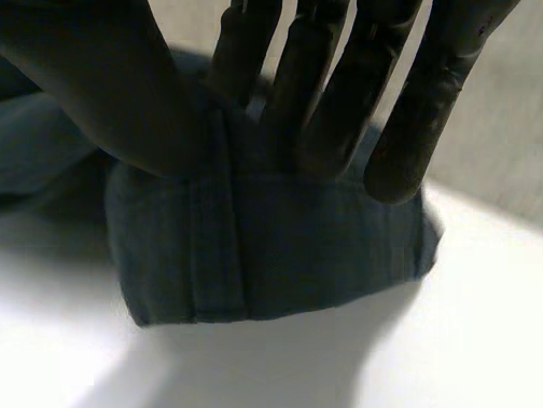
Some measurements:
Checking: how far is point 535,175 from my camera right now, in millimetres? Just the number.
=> 515
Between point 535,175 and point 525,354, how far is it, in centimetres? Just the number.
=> 26.4
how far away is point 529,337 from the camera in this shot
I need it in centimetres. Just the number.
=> 35.4
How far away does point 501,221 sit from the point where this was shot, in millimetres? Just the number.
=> 516
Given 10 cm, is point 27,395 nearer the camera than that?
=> nope
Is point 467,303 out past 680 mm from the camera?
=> nope
